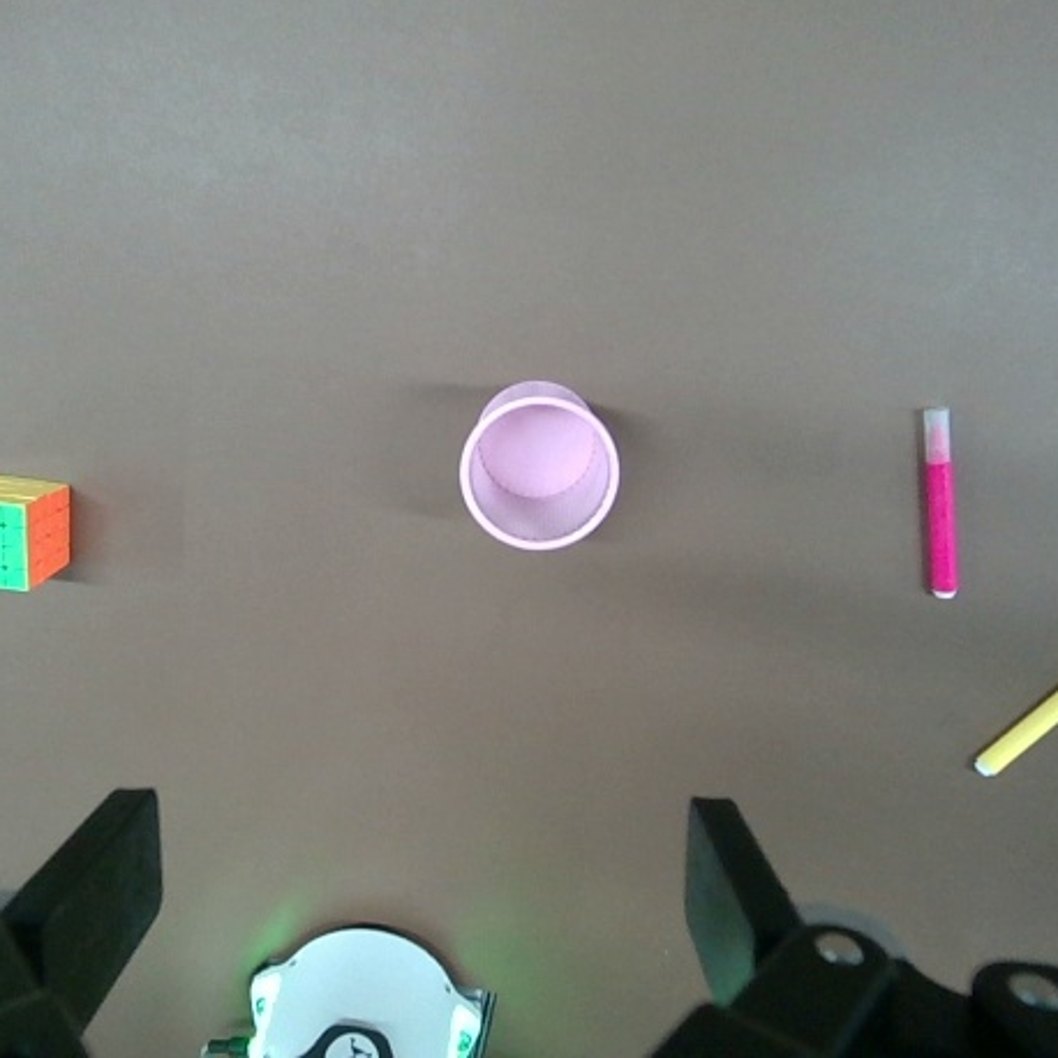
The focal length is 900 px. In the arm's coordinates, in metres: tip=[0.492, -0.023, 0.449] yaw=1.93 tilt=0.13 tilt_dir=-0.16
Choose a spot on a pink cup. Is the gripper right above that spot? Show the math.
Pink cup: pixel (537, 474)
Going straight down, the gripper lands at: (508, 473)
Gap right in the image: about 0.019 m
Gap up in the image: about -0.001 m
Image right, in the arm's axes = (cos(yaw), sin(yaw)) = (cos(1.93), sin(1.93)) = (-0.352, 0.936)
Image up, in the arm's axes = (-sin(yaw), cos(yaw)) = (-0.936, -0.352)
Move = gap right * image right + gap up * image up = 0.019 * (-0.352, 0.936) + (-0.001) * (-0.936, -0.352) = (-0.006, 0.018) m
New position = tip + move = (0.492, -0.023) + (-0.006, 0.018) = (0.486, -0.005) m
Distance to move = sqrt((-0.006)^2 + 0.018^2) = 0.019 m
Lined up (within 0.02 m)? 0.019 < 0.02, so yes
